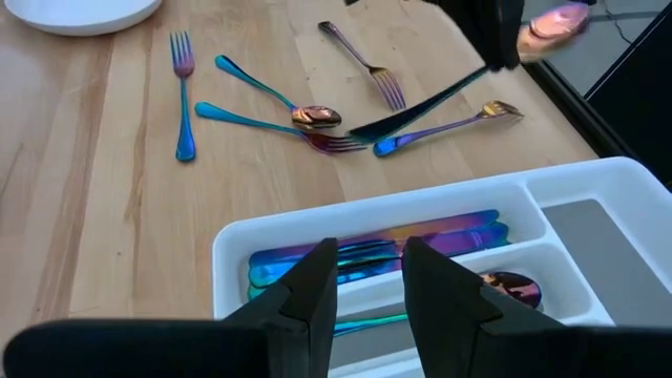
1. Which of the surface at (25, 294) and the surface at (265, 34) is at the greater distance from the camera?
the surface at (265, 34)
2. What distance separates the surface at (324, 318) from the camera?
7 centimeters
3. Is the surface at (245, 182) nearer to the camera than the copper-toned spoon bowl at (512, 286), or the other way round?
the copper-toned spoon bowl at (512, 286)
